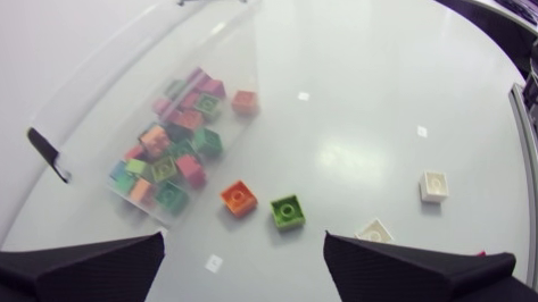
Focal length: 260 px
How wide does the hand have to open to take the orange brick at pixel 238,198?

Probably around 35 mm.

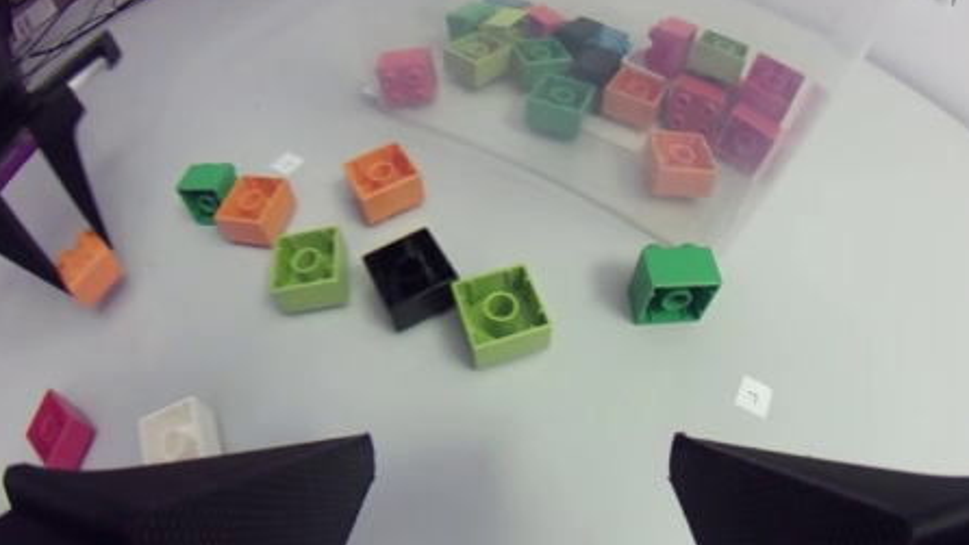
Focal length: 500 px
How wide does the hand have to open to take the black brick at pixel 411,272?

Probably around 31 mm.

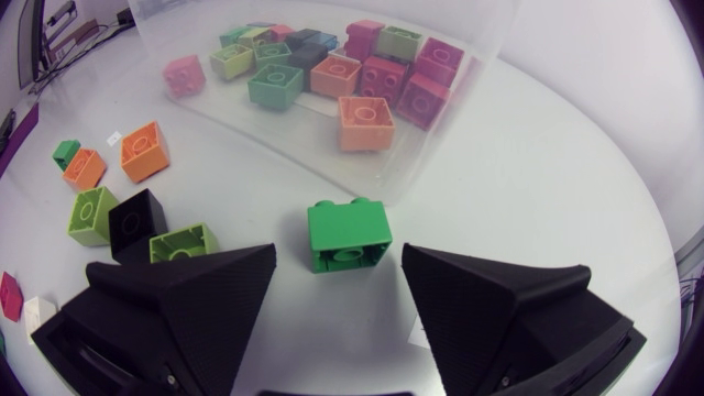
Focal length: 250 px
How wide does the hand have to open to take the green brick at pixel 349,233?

Probably around 31 mm.

